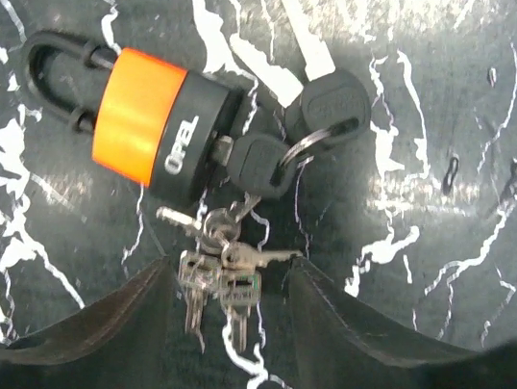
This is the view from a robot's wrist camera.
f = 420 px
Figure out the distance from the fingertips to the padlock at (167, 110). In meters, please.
0.055 m
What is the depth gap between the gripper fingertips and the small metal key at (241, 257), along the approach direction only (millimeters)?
15 mm
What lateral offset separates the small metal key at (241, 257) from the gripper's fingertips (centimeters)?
Right by 1.1 cm
